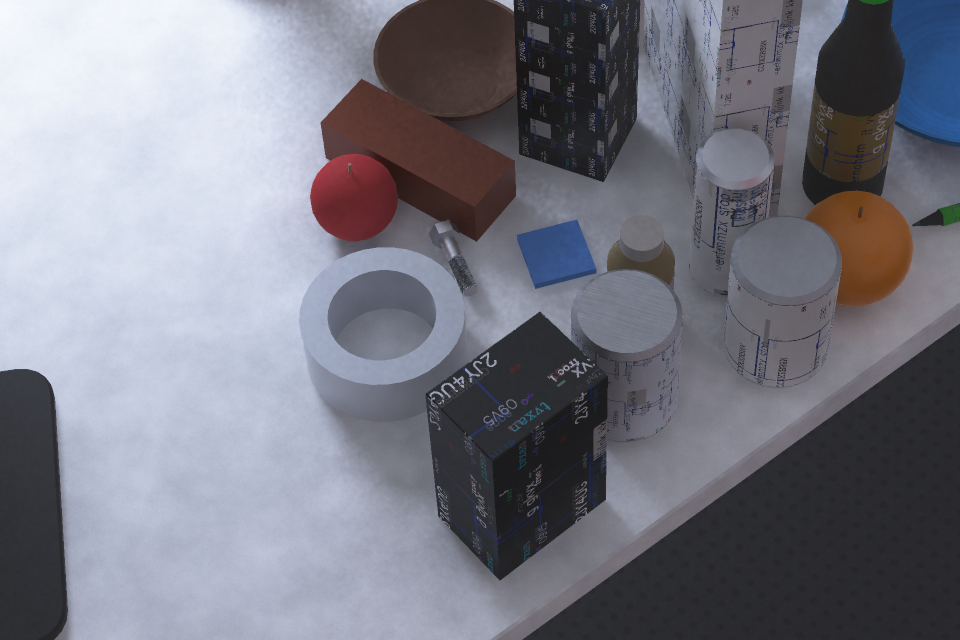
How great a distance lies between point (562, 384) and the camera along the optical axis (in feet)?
4.68

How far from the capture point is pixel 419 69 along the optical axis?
1.78 meters

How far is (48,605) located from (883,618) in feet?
3.69

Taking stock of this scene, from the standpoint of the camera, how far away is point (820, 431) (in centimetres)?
251.7

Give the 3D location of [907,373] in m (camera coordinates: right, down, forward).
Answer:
(0.476, 0.060, 2.555)

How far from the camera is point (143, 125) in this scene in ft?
5.78

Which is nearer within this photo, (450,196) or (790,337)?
(790,337)

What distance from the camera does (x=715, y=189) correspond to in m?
1.55

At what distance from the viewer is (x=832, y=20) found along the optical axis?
179.3 cm

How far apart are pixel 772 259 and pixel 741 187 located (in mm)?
53

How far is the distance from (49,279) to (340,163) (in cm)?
23.1

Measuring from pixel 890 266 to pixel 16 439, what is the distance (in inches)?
24.36

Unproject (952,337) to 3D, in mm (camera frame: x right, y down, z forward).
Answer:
(531, 20, 2579)

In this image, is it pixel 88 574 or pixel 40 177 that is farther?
pixel 40 177

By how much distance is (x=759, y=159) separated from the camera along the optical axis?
1551mm

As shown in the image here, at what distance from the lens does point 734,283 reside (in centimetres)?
154.0

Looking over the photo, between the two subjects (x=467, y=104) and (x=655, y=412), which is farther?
(x=467, y=104)
